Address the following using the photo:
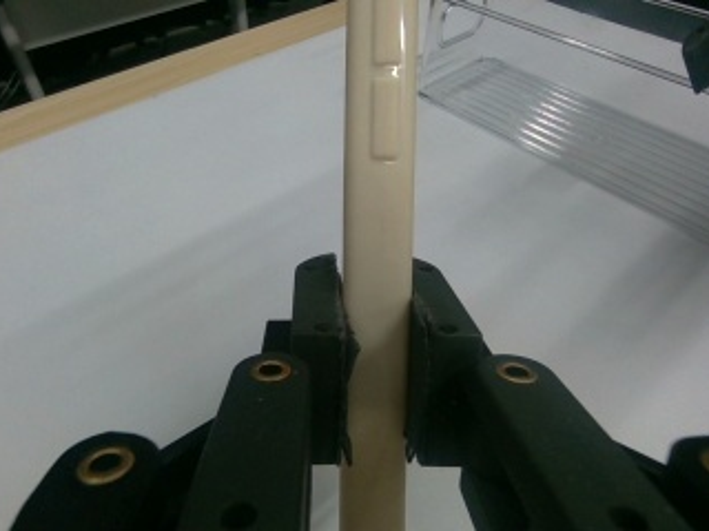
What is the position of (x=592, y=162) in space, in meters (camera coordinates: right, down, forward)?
(0.152, -0.066, 0.318)

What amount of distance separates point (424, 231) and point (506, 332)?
0.239ft

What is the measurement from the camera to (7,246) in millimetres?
245

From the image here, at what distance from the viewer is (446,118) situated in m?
0.347

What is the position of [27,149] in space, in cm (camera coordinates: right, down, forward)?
(-21.8, -7.8, 30.3)

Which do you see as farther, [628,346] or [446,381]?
[628,346]

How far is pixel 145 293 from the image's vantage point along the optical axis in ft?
0.754

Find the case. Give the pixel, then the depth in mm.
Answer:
[382,167], 84 mm

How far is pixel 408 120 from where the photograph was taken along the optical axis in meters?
0.085

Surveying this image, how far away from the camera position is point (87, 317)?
0.219 meters

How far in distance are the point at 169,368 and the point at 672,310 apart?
238mm

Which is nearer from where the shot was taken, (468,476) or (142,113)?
(468,476)

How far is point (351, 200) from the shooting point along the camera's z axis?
86 mm

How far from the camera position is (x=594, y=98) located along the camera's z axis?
37.2 cm

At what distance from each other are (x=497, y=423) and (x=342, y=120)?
0.304m

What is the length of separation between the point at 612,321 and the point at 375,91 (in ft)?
0.656

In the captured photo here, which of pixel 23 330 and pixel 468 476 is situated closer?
pixel 468 476

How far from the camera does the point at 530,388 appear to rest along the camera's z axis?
0.232ft
